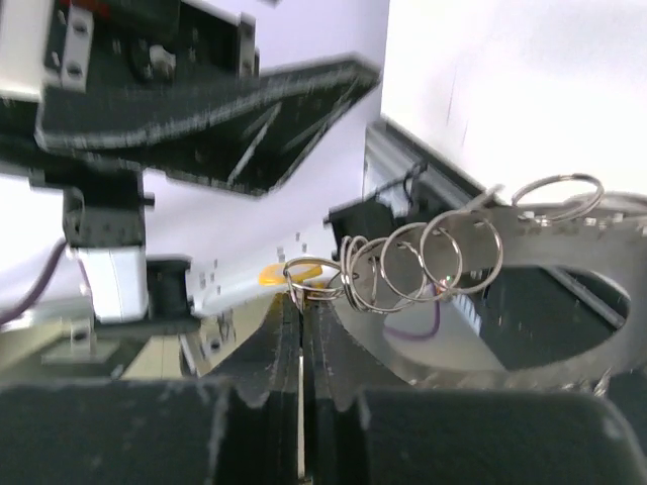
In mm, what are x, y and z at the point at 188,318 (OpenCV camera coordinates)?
(-166, 94, 528)

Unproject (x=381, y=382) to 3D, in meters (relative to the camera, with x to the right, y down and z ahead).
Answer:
(0.010, 0.024, 0.074)

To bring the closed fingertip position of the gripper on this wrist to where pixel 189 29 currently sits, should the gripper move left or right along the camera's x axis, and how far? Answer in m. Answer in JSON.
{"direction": "left", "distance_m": 0.062}

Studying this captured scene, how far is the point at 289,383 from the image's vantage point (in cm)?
7.3

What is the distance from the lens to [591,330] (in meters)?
0.35

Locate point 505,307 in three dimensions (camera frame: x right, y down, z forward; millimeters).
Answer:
(188, 67, 456)

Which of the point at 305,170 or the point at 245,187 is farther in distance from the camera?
the point at 305,170

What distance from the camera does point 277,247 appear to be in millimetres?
521

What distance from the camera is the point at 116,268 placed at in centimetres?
39.6

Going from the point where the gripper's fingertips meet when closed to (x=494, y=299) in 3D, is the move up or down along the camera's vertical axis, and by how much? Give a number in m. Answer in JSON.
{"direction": "down", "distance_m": 0.042}

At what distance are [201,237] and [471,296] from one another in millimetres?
526

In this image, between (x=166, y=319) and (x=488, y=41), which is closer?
(x=488, y=41)

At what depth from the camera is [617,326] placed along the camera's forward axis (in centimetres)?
33.2

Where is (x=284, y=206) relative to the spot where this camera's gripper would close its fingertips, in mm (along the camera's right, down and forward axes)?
(-69, -88, 691)

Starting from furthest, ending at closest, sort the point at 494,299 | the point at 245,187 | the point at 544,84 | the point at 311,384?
the point at 494,299, the point at 544,84, the point at 245,187, the point at 311,384

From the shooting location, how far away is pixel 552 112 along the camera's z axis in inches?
14.34

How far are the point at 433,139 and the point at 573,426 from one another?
1.847ft

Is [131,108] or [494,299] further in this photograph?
[494,299]

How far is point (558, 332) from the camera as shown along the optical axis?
15.20 inches

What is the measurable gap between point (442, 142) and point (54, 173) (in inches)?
16.61

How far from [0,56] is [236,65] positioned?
0.348 ft

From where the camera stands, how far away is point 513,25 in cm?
39.5

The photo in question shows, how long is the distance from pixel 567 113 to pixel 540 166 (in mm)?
50

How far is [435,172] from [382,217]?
12.6 centimetres

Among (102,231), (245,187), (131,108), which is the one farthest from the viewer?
(102,231)

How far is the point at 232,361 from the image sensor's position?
3.34 inches

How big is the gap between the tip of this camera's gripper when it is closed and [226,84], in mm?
86
